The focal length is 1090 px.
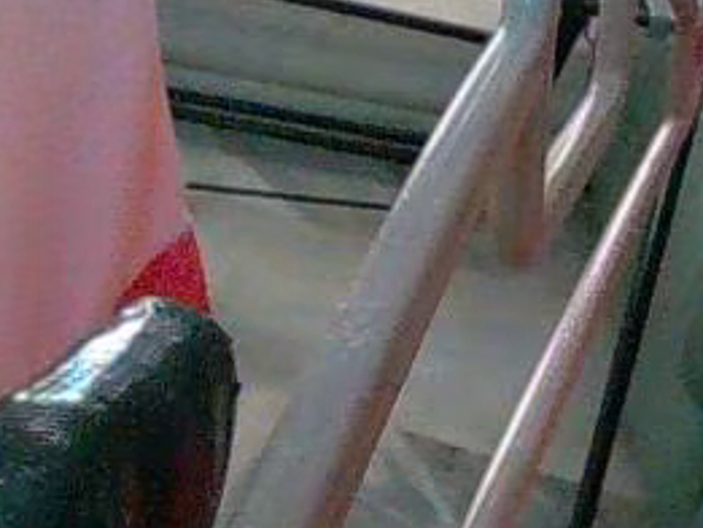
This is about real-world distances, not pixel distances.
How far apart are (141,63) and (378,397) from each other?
250 millimetres

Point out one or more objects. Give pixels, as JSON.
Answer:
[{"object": "pale pink hanger", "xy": [399, 257]}]

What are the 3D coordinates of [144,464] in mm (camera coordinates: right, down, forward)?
(-14, 14, 79)

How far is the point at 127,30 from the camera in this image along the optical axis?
1.052 ft

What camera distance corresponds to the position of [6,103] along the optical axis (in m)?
0.298

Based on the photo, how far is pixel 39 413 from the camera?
3.08 inches

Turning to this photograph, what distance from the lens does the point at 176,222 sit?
0.373 metres

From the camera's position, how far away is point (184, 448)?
87 millimetres

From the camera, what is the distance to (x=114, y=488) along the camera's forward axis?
7.4 centimetres

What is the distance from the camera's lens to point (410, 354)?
0.104 m

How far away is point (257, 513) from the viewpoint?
0.292ft

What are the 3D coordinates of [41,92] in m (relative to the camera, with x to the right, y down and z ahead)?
(-0.081, -0.046, 0.304)
